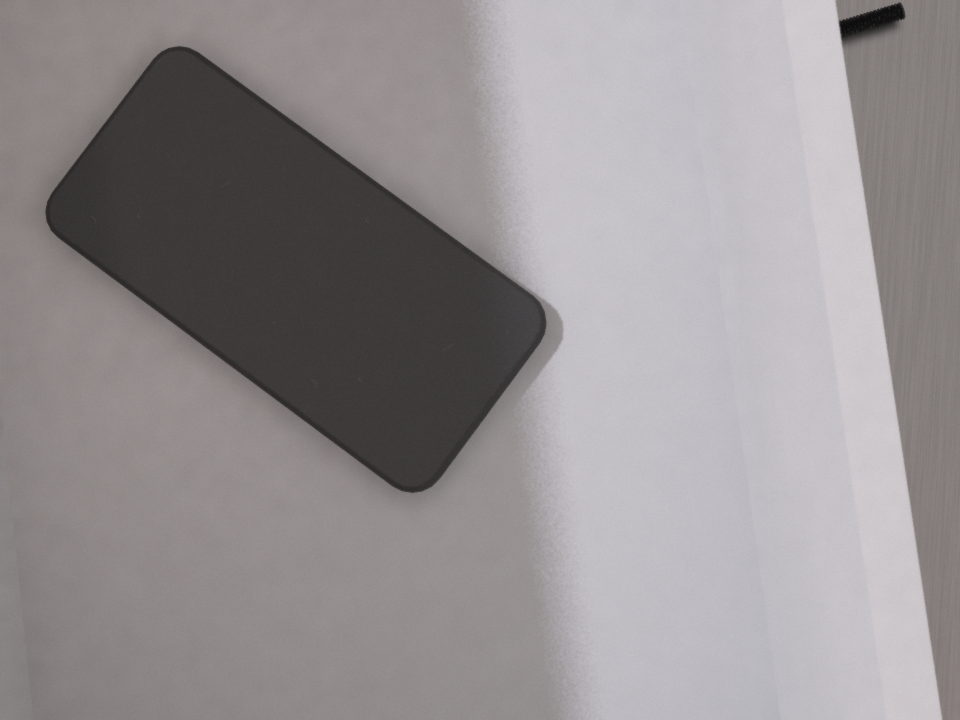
- Please tell me the depth of the phone at (x=296, y=269) as seen from the camera.
- 62.8 cm
- What's the range from the camera to the spot at (x=43, y=672)?
- 62.7 cm
- I want to know how far the spot at (x=203, y=127) is from the camera.
- 63.4 cm
- How far into the scene is the spot at (x=638, y=207), counting from the camera?
- 63.4 cm
- When you look at this picture and think about how far things are from the camera, which would you say is nearer, the spot at (x=813, y=391) or the spot at (x=338, y=87)?
- The spot at (x=813, y=391)
- Quick one: depth of the spot at (x=54, y=208)?
- 63.3 cm
